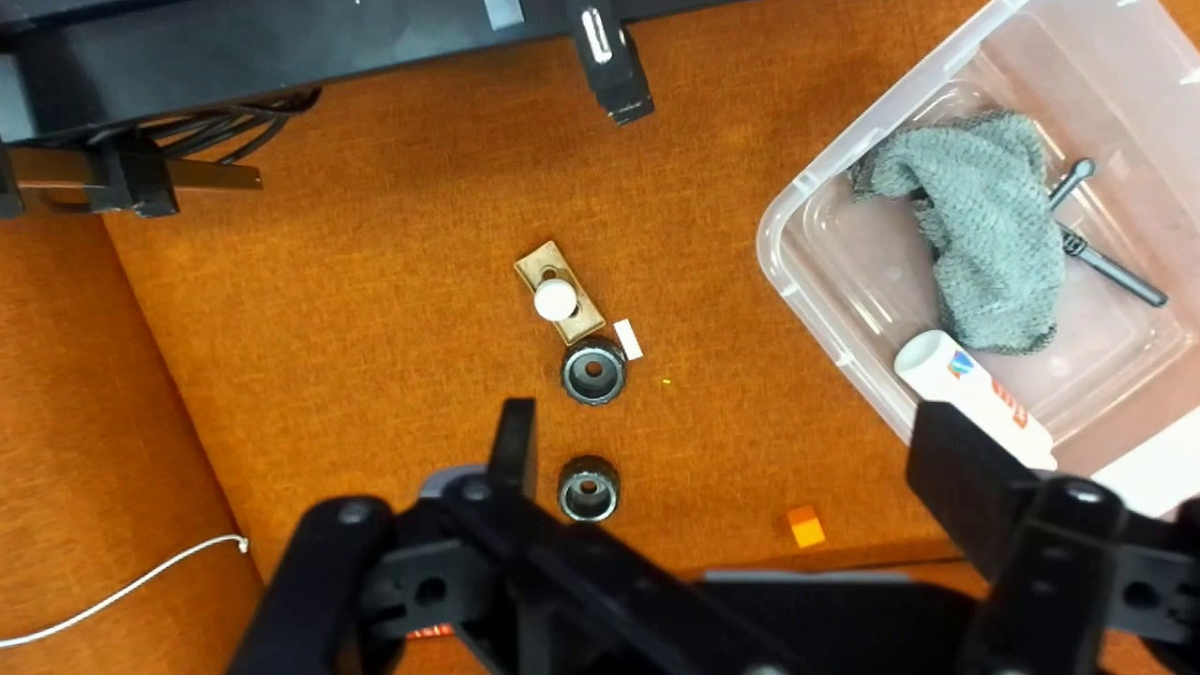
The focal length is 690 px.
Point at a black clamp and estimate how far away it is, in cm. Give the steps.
Location: (612, 66)
Opposite edges: (582, 67), (634, 48)
Apparent span = √((634 - 582)² + (67 - 48)²) = 55 px
Physical span ≈ 2.1 cm
Distance from the camera = focal length · physical span / apparent span = 690 · 2.1 / 55 = 26.3 cm
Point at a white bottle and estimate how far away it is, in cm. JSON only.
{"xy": [970, 388], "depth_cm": 57.2}
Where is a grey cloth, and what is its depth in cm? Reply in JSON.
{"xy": [985, 229], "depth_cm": 52.6}
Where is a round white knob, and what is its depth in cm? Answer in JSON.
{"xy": [556, 300], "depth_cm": 60.0}
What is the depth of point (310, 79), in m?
0.291
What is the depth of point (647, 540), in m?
0.695
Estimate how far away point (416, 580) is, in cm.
11.2
